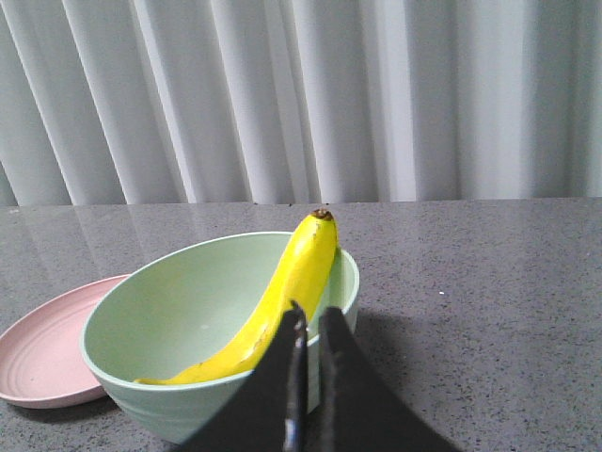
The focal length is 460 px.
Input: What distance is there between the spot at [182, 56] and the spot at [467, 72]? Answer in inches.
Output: 17 inches.
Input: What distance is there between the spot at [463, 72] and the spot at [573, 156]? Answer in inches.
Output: 7 inches.
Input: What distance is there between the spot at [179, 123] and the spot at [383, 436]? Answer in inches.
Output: 31 inches.
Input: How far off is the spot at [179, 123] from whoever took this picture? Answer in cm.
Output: 79 centimeters.
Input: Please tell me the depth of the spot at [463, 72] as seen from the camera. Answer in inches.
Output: 25 inches.
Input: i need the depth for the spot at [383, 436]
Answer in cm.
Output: 7 centimeters.
